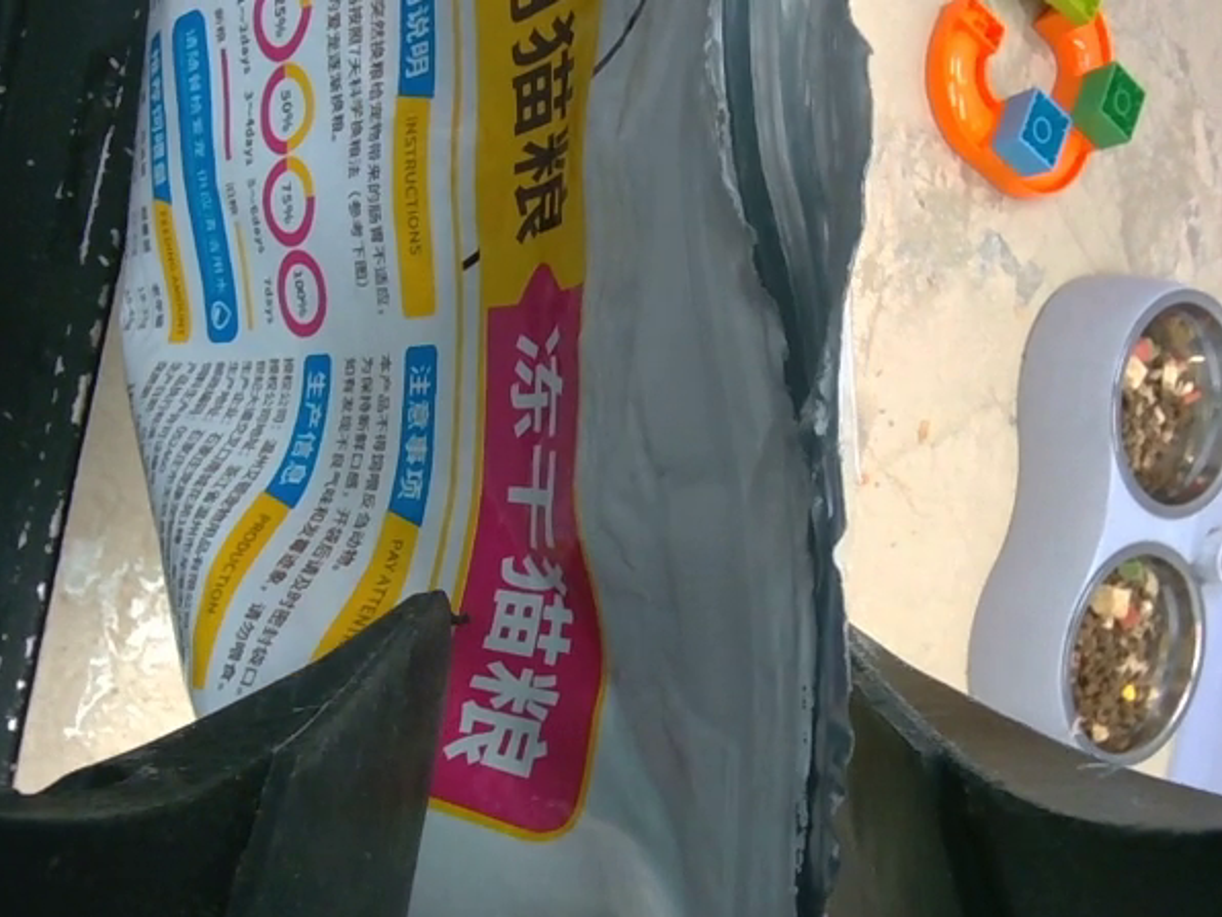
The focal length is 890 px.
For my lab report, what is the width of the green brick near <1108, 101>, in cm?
3.9 cm
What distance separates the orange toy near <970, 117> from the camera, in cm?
47.6 cm
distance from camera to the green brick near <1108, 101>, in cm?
48.8 cm
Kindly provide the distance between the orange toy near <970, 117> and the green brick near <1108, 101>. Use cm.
8.4 cm
